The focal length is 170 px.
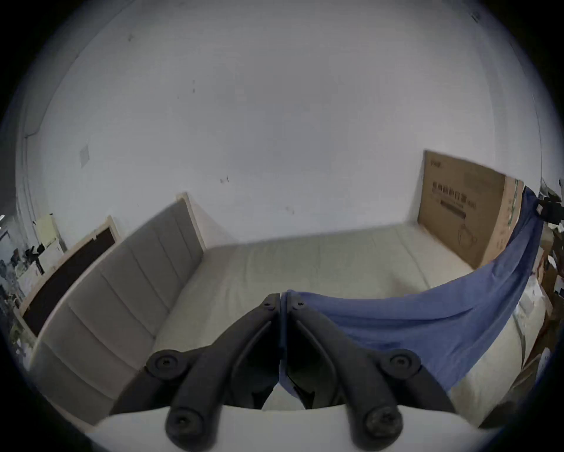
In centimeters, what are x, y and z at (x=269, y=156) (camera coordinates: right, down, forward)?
(-6.7, -36.2, 81.2)

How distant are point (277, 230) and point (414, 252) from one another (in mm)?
785

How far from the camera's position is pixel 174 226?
2.413 feet

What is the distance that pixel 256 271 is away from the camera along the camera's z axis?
2.509ft

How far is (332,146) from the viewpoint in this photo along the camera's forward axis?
78.5cm

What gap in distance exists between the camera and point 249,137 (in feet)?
2.508

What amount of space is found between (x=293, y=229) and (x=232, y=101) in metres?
0.799

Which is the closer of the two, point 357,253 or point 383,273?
point 383,273

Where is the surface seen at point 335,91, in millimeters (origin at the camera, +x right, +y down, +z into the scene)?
(275, -691, 647)

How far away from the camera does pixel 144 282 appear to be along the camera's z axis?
47.2 centimetres

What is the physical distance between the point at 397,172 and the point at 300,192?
0.632m

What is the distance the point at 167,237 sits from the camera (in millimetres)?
665

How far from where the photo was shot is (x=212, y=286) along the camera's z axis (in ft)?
2.297

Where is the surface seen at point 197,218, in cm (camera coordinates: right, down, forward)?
(-52.8, -5.3, 95.4)

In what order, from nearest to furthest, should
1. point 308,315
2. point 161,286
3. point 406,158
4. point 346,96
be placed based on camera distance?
point 308,315 < point 161,286 < point 346,96 < point 406,158

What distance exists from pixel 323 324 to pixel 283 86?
3.080 ft

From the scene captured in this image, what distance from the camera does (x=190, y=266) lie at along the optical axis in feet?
2.650

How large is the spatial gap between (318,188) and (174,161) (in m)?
0.847

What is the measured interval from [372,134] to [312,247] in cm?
71.5

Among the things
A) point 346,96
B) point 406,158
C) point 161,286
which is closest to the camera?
point 161,286

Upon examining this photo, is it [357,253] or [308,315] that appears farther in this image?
[357,253]

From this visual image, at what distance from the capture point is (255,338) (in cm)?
6.5
